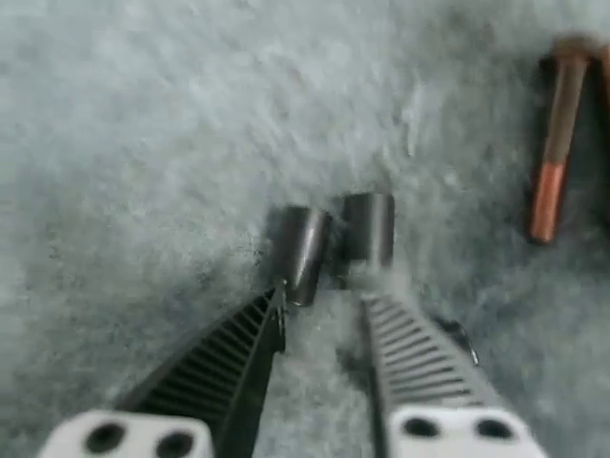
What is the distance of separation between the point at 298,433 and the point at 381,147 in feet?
0.365

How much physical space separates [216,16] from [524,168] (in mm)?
148

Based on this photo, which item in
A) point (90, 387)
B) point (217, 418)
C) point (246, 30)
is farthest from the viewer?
point (246, 30)

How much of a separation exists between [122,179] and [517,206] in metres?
0.160

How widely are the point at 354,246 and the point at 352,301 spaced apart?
23 millimetres

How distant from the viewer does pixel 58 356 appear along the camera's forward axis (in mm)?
175

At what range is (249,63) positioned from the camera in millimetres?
190

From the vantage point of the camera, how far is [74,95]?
20.2cm

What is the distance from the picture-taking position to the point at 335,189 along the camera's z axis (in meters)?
0.169

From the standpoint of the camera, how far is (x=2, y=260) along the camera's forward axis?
0.189 metres

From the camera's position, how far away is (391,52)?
0.179 m

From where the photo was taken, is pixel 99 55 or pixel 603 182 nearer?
pixel 603 182

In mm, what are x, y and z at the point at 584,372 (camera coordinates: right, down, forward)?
(92, 47, 141)

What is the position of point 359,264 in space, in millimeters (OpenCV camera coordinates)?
(19, 12, 148)

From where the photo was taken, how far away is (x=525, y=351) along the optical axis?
14.6 centimetres

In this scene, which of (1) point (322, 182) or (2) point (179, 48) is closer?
(1) point (322, 182)

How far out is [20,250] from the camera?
0.620 feet

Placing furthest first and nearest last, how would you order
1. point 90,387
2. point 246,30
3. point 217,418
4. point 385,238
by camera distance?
point 246,30
point 90,387
point 385,238
point 217,418

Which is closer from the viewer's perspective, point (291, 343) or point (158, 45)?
point (291, 343)

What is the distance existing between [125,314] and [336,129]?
0.114 meters

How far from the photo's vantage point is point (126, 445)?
7.0 centimetres

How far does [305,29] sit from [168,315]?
0.441 ft

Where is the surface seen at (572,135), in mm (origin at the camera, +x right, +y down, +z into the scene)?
(95, -34, 153)
